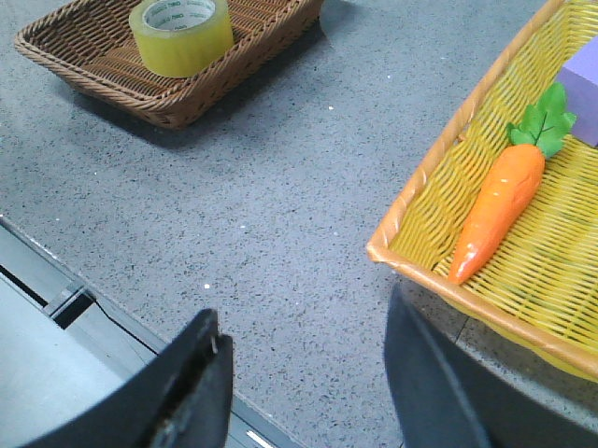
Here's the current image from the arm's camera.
Operator: How far would the fingers have to move in a straight line to touch the yellow basket located at (534, 293)?
Robot: about 10.7 in
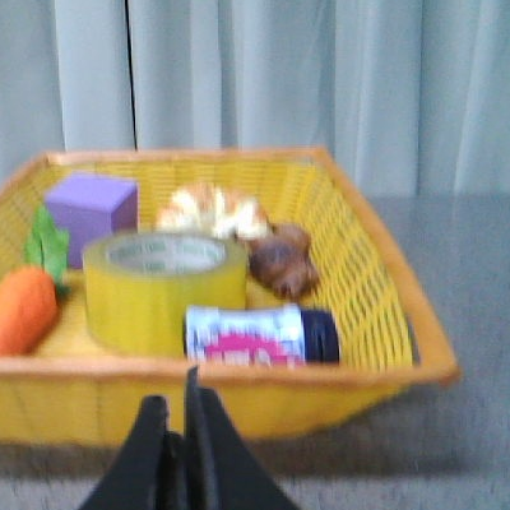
Operator: How far would the fingers have to move in a straight line to touch the purple block?
Robot: about 15.3 in
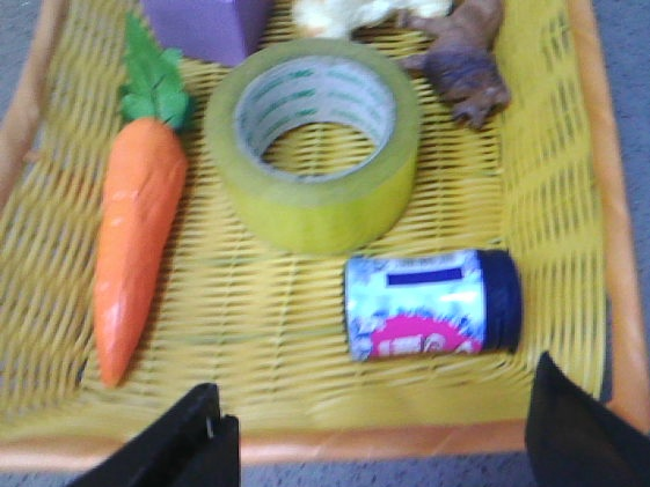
Operator: How far would the fingers have to move in a straight line to touch the small bottle?
Robot: about 5.4 in
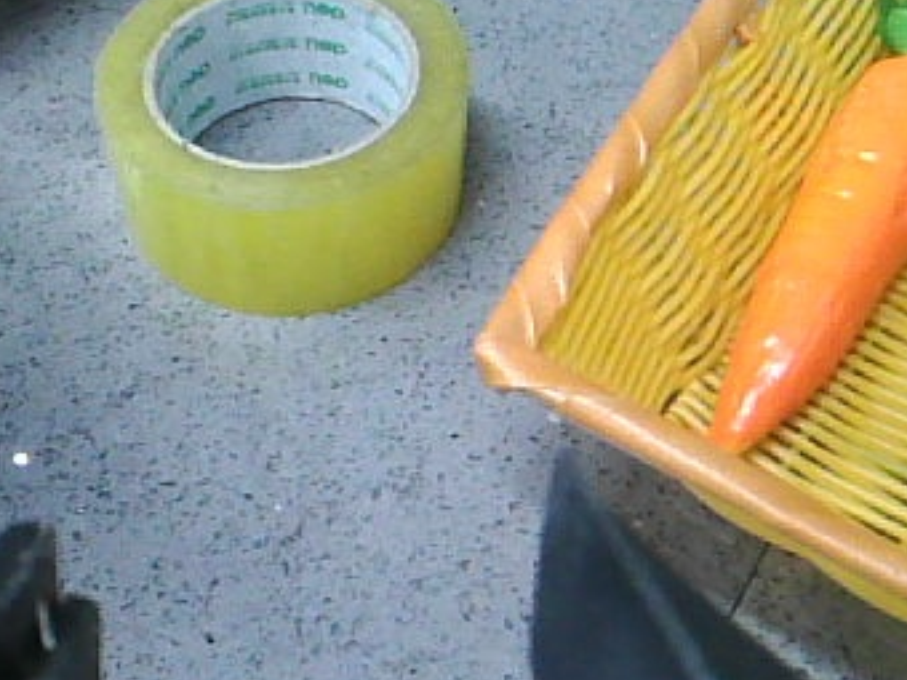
Operator: How far would the fingers have to move in a straight line to touch the toy carrot?
Robot: about 11.6 in
